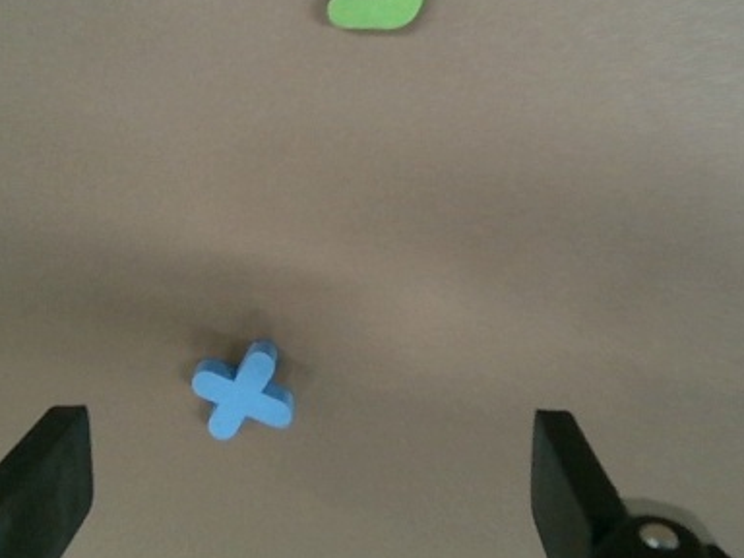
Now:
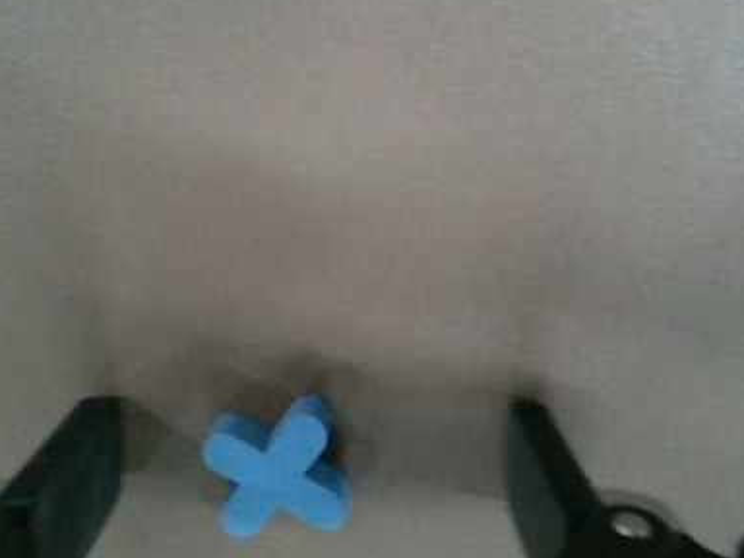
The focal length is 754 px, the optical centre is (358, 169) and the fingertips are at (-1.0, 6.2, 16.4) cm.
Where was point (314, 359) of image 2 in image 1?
[261, 316]
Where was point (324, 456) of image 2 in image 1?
[274, 379]
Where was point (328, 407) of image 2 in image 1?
[274, 347]
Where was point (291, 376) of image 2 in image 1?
[246, 328]
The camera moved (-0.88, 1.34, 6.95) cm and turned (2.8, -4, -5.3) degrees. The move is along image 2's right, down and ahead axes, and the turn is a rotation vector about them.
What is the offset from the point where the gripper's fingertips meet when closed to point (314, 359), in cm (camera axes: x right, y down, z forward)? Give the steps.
In image 1: (261, 316)
Lens distortion: small
Corrected for the turn = (261, 316) rotated by (-2.8, 4, 5.3) degrees = (298, 346)
Shift in x = 298 - 314 = -16 px
Pixels from centre = 298 - 358 = -60 px
Depth = (focal length × move right - pixels from centre × move ahead) / shift = (754 × (-0.88) - (-60) × 6.95) / (-16) = (-663.52 - (-417)) / (-16) = -246.52 / (-16) = 15.4 cm
Right of the camera = (x - centre x) × depth / focal length = (314 - 358) × 15.4 / 754 = -0.9 cm
Down from the camera = (y - centre y) × depth / focal length = (359 - 169) × 15.4 / 754 = 3.9 cm
Offset = (right, down, depth) - fingertips = (-0.9, 3.9, 15.4) - (-1.0, 6.2, 16.4) = (0.1, -2.3, -1.0) cm
Between the fingers? no
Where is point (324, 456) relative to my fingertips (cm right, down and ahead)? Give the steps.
In image 1: (274, 379)
Lens distortion: small
Corrected for the turn = (274, 379) rotated by (-2.8, 4, 5.3) degrees = (305, 411)
Shift in y = 411 - 456 = -45 px
Pixels from centre = 411 - 169 = 242 px
Depth = (focal length × move down - pixels from centre × move ahead) / shift = (754 × 1.34 - 242 × 6.95) / (-45) = (1010.36 - 1681.9) / (-45) = -671.54 / (-45) = 14.9 cm
Right of the camera = (x - centre x) × depth / focal length = (324 - 358) × 14.9 / 754 = -0.7 cm
Down from the camera = (y - centre y) × depth / focal length = (456 - 169) × 14.9 / 754 = 5.7 cm
Offset = (right, down, depth) - fingertips = (-0.7, 5.7, 14.9) - (-1.0, 6.2, 16.4) = (0.3, -0.5, -1.5) cm
Between the fingers? yes
